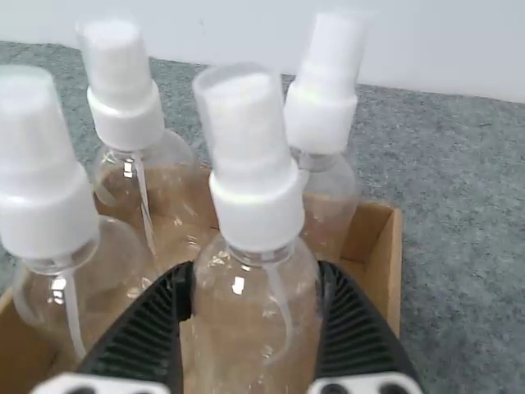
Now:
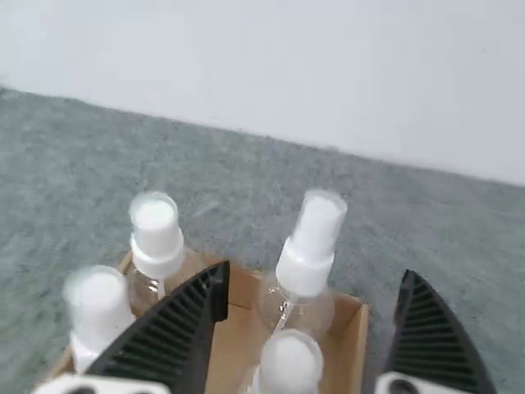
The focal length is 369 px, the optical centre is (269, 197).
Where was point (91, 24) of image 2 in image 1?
out of view
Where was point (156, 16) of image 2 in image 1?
out of view
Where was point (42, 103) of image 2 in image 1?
[22, 50]
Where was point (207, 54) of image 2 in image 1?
out of view
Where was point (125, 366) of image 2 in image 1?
on the gripper
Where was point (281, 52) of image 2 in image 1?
out of view
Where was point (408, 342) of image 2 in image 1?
on the gripper
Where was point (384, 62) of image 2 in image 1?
out of view
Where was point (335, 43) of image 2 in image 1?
out of view
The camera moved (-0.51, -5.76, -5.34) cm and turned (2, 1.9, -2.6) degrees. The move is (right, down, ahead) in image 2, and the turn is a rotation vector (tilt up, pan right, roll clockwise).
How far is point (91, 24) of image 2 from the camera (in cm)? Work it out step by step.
Match in image 1: out of view, so can't triangulate
Depth by eye: about 45.8 cm
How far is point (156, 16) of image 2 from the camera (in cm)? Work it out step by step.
Match in image 1: out of view, so can't triangulate
Depth by eye: about 43.3 cm
